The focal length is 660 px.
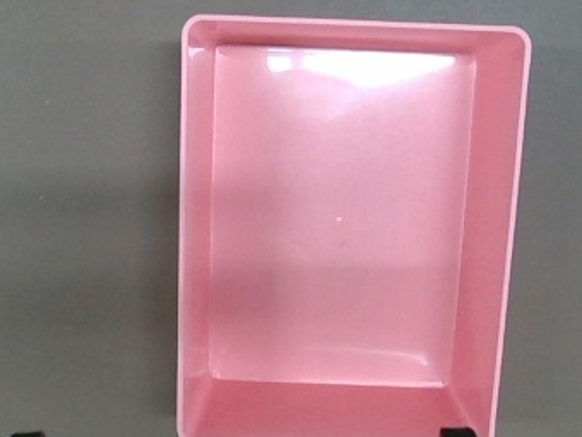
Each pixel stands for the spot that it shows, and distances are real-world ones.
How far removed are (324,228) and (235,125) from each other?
0.12 metres

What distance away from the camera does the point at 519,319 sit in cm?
58.8

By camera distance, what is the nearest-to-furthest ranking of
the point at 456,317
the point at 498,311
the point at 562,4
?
the point at 498,311
the point at 562,4
the point at 456,317

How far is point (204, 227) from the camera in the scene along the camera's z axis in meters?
0.56

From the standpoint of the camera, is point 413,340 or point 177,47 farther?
point 413,340

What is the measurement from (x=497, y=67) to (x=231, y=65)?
0.697 feet

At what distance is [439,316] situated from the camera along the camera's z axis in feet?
1.93

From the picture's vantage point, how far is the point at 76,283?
586 millimetres

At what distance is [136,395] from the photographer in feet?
1.98

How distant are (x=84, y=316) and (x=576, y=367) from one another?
0.44 metres

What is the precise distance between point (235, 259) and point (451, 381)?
22.0 cm

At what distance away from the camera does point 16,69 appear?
0.55 m

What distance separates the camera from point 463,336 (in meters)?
0.57

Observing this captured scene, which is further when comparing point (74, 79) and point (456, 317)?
point (456, 317)

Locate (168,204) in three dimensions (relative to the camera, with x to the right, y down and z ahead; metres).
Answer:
(-0.105, -0.012, 0.571)

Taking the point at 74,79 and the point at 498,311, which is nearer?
the point at 498,311

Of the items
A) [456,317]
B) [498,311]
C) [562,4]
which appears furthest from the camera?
[456,317]

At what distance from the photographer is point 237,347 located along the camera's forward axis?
1.963 ft

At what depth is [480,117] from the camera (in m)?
0.54

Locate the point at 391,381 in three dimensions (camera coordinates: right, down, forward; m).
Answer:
(0.090, 0.146, 0.601)

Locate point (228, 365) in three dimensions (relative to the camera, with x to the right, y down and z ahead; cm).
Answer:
(-5.6, 13.3, 60.2)

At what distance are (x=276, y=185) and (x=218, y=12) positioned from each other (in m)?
0.15

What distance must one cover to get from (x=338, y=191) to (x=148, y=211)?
0.541ft
